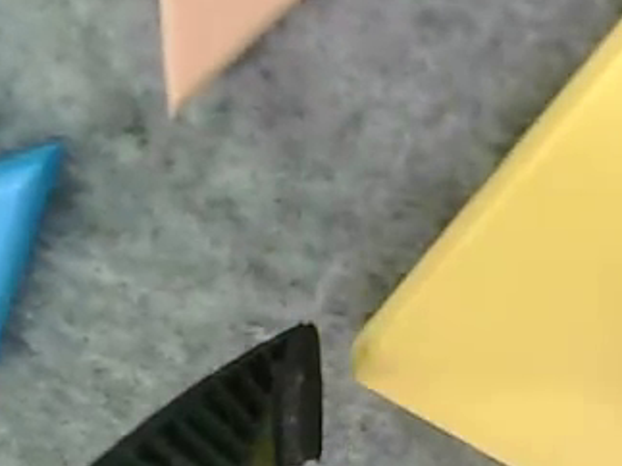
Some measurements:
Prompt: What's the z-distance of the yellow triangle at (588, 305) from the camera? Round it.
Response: 12 centimetres.

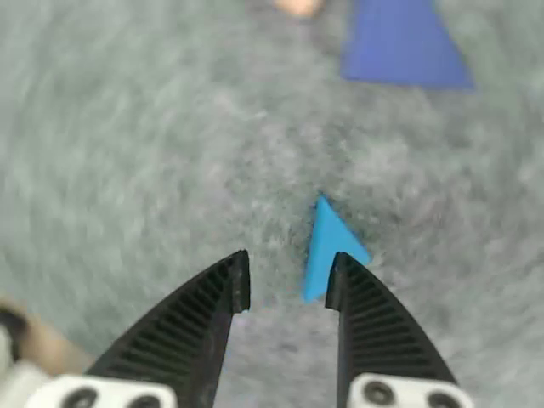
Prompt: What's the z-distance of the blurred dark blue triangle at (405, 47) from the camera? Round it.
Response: 13 centimetres.

